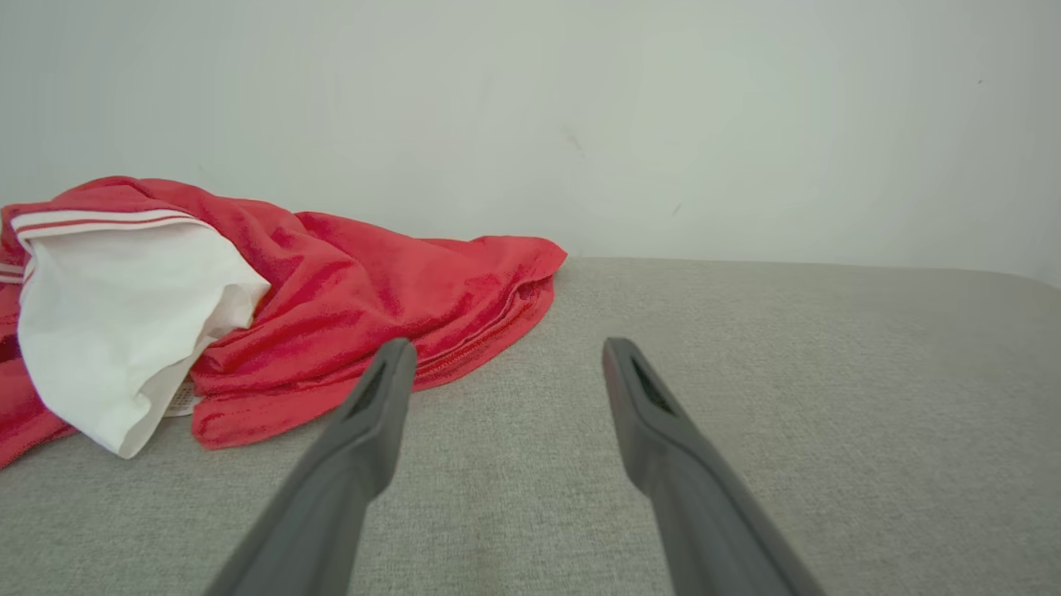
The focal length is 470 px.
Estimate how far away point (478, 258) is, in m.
0.338
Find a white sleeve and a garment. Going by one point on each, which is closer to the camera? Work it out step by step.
White sleeve: pixel (115, 323), depth ~ 22.7 cm
Garment: pixel (363, 286), depth ~ 27.1 cm
Comparison: 22.7 < 27.1
Closer to the camera: white sleeve
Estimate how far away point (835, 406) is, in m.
0.259
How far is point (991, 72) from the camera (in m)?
0.561
